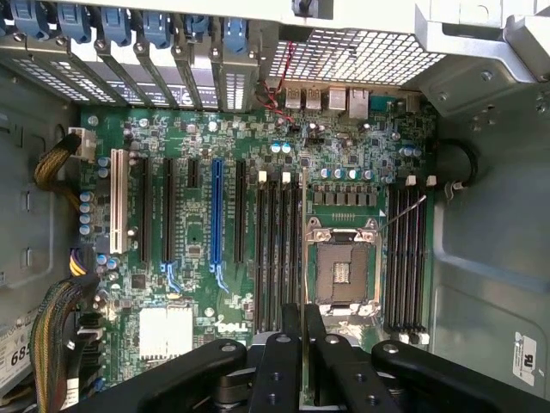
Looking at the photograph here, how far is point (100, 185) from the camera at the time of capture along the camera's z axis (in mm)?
284

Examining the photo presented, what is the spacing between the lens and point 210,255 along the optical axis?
293 mm

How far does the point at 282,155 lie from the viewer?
305 millimetres

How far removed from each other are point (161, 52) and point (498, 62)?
18.8 centimetres

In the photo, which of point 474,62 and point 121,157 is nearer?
point 474,62

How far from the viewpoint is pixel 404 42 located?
0.197m

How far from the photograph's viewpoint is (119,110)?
287 mm

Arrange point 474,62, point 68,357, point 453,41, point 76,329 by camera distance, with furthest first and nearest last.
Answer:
point 76,329 → point 68,357 → point 474,62 → point 453,41

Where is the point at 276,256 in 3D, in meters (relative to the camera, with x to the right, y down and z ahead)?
(0.002, 0.042, 0.306)

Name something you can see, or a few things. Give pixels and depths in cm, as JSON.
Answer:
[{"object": "processor socket", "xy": [342, 270], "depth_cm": 31.5}]

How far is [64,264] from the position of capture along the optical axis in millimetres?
276

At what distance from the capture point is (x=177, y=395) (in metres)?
0.083

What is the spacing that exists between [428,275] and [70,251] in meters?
0.324

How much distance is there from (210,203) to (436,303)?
23.2 cm

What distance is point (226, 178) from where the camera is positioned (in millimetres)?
300

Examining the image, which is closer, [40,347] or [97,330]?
[40,347]

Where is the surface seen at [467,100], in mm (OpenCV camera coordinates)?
(135, -77, 234)

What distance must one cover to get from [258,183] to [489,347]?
223 millimetres
